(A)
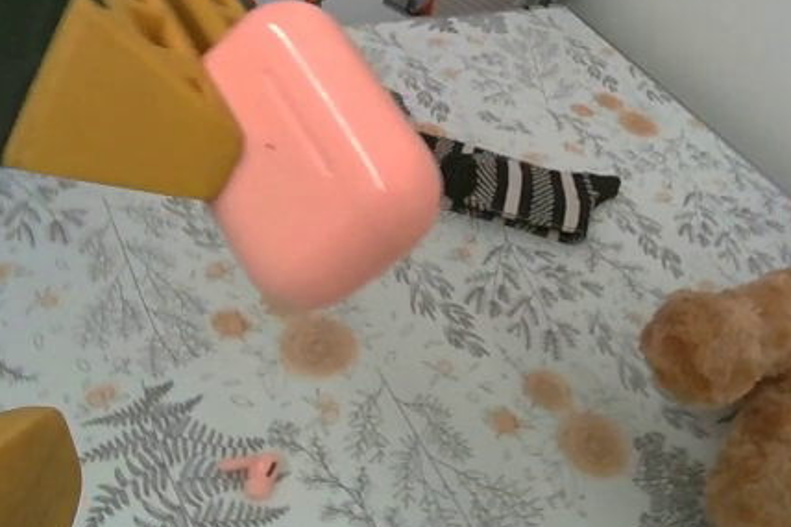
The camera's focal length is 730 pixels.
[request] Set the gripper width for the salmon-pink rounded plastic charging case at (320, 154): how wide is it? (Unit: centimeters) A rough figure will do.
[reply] Probably around 4cm.
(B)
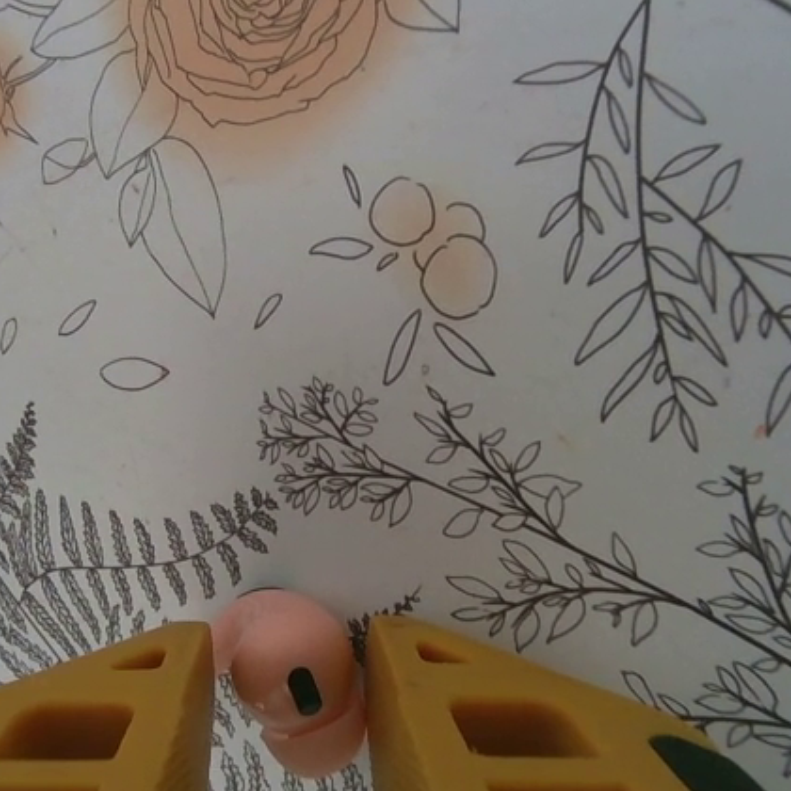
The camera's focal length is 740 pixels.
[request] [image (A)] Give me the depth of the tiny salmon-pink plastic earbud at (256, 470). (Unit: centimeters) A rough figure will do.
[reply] The depth is 37cm.
